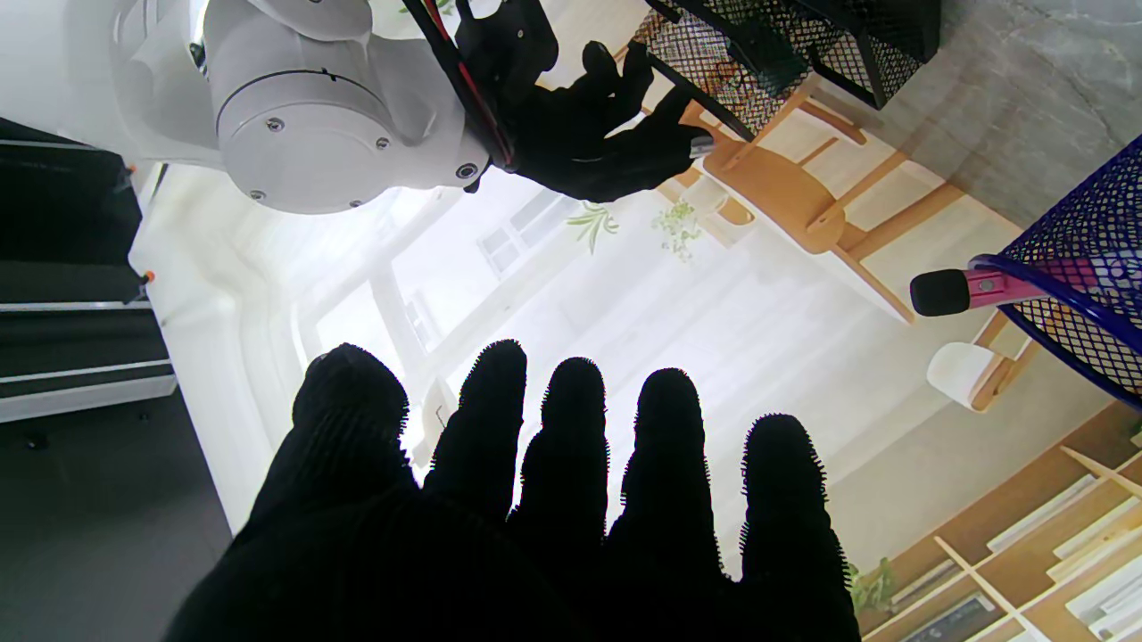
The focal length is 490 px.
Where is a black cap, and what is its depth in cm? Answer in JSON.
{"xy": [941, 295], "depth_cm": 17.8}
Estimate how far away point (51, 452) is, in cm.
239.9
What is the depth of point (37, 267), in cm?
276.4
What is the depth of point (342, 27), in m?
0.21
